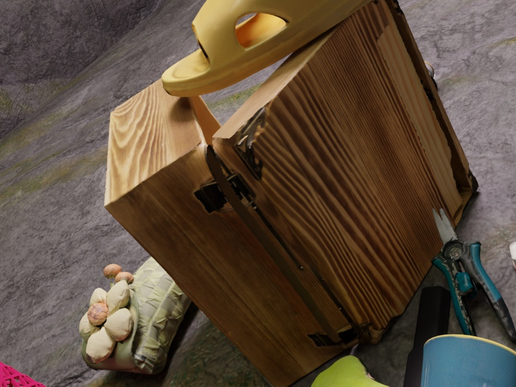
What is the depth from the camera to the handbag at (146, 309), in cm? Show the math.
Opposite edges: (149, 257), (149, 374)
True size parallel to the image plane ≈ 14.9 cm
Size in pixels = 374 − 257 = 117 px
Focal length ≈ 540 px
Distance = focal length × true size / size in pixels = 540 × 14.9 / 117 = 68.8 cm
